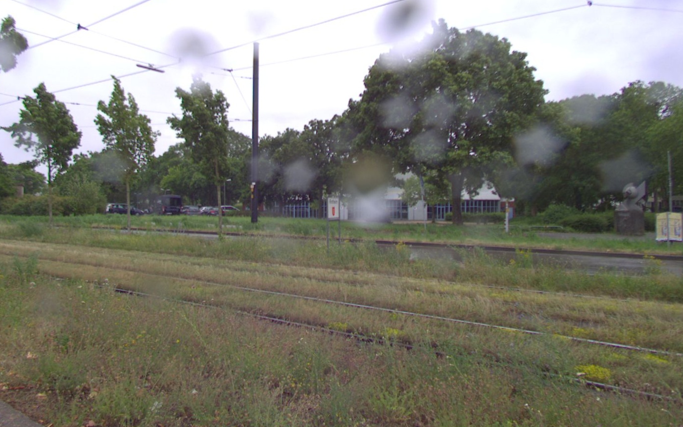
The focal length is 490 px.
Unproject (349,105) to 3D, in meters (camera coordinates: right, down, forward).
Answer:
(0.49, -7.72, 36.57)

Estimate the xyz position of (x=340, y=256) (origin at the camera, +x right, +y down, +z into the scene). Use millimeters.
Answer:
(-51, 1086, 13088)

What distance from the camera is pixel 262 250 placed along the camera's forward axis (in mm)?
14121

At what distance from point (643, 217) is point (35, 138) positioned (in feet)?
114

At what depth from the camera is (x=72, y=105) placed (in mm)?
19752

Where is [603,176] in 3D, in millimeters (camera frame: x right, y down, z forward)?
(24814, -3540, 50584)

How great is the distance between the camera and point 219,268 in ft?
38.4

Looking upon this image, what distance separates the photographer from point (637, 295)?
8763mm

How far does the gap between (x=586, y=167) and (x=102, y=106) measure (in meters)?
49.7

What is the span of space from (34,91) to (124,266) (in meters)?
16.4

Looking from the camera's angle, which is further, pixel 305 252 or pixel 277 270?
pixel 305 252

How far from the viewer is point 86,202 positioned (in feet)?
134

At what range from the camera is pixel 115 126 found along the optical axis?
19.2m

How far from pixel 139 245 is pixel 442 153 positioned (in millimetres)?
17559

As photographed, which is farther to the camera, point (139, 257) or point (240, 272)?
point (139, 257)

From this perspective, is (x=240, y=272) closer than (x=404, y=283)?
No

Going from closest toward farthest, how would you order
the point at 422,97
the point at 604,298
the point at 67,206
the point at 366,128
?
the point at 604,298
the point at 422,97
the point at 366,128
the point at 67,206

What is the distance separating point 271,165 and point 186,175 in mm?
24722

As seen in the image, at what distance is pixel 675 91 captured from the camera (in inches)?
2639

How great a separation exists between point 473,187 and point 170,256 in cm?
2780

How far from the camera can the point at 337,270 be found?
1169 centimetres

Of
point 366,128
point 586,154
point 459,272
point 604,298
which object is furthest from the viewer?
point 586,154

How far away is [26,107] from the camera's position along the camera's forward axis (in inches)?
859
